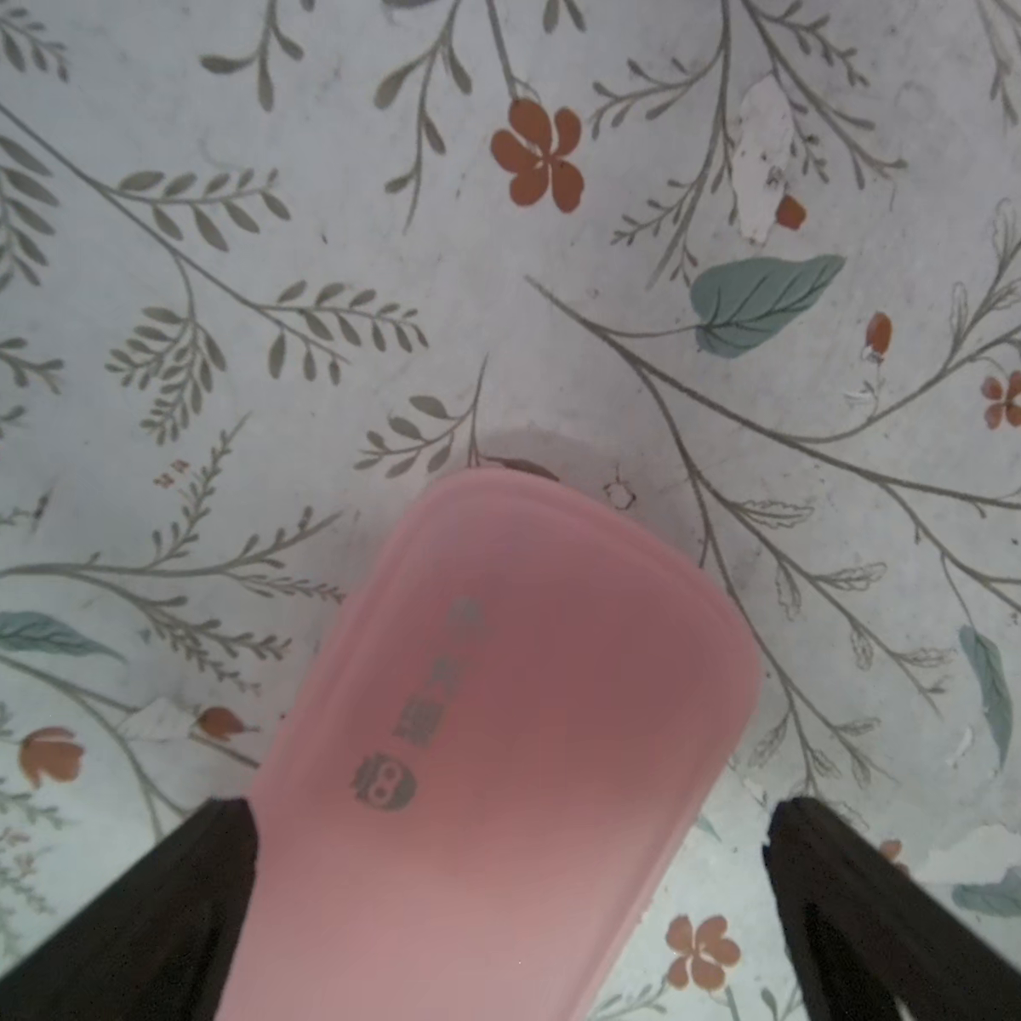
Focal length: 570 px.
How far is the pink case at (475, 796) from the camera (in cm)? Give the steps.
Physical size ≈ 8.3 cm
Edges: (297, 700), (651, 892)
Apparent size = sqrt((651 - 297)^2 + (892 - 700)^2) = 403 px
Depth = focal length * physical size / apparent size = 570 * 8.3 / 403 = 11.7 cm
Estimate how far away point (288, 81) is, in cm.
9.9
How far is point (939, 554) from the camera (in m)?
0.119
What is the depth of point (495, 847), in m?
0.116
